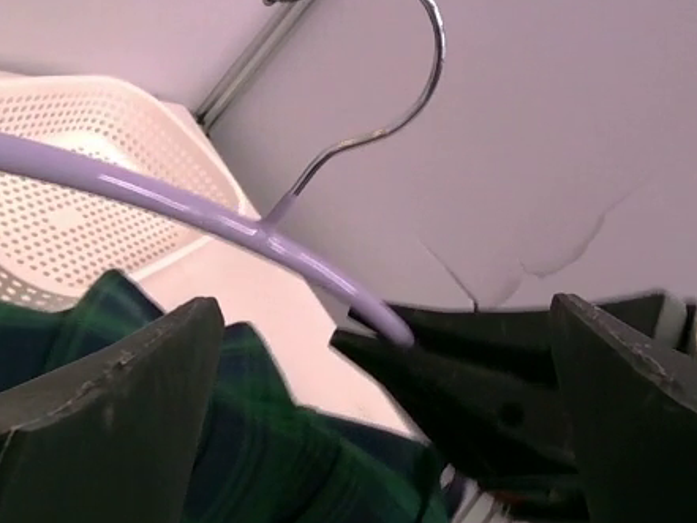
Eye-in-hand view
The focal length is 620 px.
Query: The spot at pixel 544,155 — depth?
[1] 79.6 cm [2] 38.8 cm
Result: 1
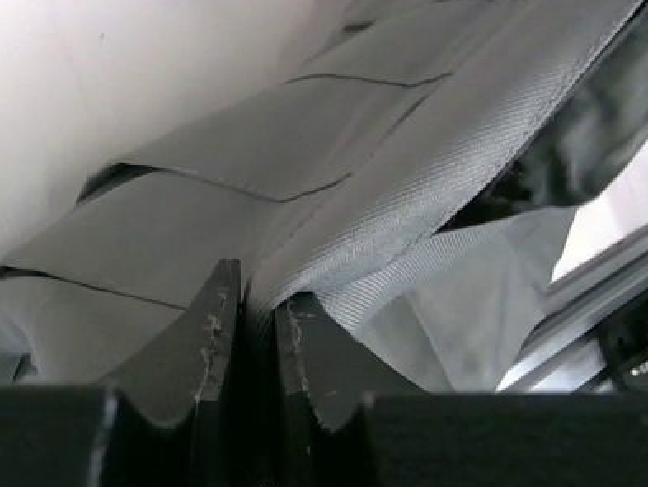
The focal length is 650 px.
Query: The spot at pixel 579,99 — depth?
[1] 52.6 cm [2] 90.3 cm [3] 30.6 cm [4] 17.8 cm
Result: 3
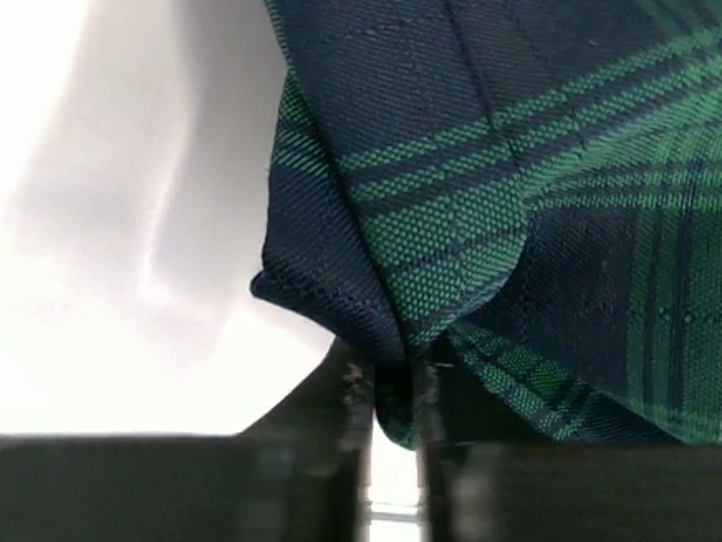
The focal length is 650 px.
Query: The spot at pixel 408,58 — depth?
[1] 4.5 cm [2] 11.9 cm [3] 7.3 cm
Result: 2
